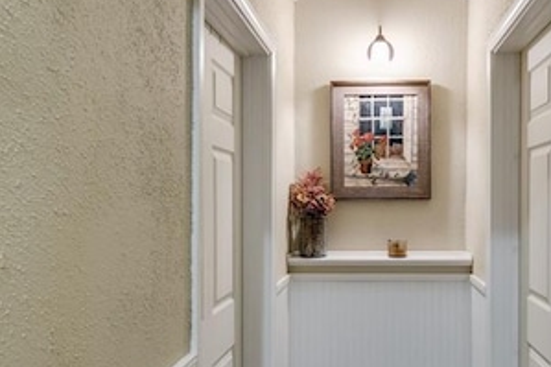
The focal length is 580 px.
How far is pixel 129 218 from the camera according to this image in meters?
1.13

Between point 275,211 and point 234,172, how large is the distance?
256 mm

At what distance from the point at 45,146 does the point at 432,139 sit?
240 centimetres

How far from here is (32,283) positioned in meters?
0.83

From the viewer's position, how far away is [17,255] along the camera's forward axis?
792mm

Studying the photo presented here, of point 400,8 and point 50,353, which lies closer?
point 50,353

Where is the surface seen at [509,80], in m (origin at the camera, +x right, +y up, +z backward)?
(0.98, 0.43, -2.30)

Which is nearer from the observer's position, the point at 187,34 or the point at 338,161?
the point at 187,34

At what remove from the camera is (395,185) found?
2959mm

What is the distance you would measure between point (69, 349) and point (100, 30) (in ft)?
1.67

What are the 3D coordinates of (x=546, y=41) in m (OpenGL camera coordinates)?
(0.95, 0.50, -1.91)

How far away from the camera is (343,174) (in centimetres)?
301

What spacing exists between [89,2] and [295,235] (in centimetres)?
208

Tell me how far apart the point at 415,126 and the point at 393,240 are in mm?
606

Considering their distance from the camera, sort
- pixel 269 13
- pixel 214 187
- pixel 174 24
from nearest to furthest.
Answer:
pixel 174 24
pixel 214 187
pixel 269 13

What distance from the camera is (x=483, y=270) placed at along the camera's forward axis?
2420 millimetres

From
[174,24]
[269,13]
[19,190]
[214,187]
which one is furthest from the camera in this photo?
[269,13]

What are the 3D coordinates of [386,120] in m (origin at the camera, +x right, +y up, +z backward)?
(0.58, 0.33, -2.97)

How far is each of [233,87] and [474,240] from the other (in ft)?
4.38

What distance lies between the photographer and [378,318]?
9.21 feet

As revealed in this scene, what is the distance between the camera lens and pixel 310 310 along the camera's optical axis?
2.86 meters

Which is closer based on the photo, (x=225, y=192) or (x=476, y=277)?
(x=225, y=192)

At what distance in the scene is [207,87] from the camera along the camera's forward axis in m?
1.92
